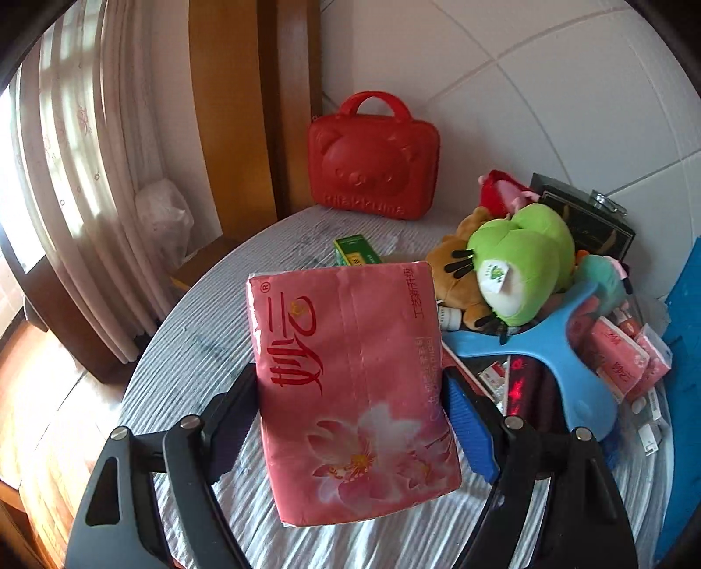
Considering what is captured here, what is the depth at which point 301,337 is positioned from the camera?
0.11 meters

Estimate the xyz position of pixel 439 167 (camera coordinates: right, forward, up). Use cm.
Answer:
(21.7, 57.3, 31.1)

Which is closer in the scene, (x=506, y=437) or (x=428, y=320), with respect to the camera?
(x=506, y=437)

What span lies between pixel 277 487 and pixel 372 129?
564 millimetres

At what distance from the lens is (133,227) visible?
0.93 meters

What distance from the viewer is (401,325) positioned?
0.11 metres

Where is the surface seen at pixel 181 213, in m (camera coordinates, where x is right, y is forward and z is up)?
(-0.751, 0.990, 0.371)

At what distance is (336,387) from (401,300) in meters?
0.05

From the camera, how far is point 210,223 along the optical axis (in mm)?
1092

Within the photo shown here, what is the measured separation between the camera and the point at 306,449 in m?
0.10

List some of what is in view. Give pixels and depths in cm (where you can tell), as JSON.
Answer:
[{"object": "green box", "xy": [355, 252], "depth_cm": 41.7}, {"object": "pink tissue pack", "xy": [350, 371], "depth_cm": 10.5}, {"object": "red bear-face case", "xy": [372, 170], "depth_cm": 49.7}, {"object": "striped grey tablecloth", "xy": [197, 350], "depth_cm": 34.9}, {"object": "brown plush", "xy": [455, 280]}, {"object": "curtain", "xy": [65, 175]}]

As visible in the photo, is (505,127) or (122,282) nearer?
(505,127)

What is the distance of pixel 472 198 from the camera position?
0.58 m

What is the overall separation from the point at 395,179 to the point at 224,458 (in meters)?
0.53

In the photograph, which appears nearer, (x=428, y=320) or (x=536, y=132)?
(x=428, y=320)

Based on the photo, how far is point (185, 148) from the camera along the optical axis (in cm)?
88.5

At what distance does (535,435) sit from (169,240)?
4.514 ft

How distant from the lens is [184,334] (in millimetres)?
370
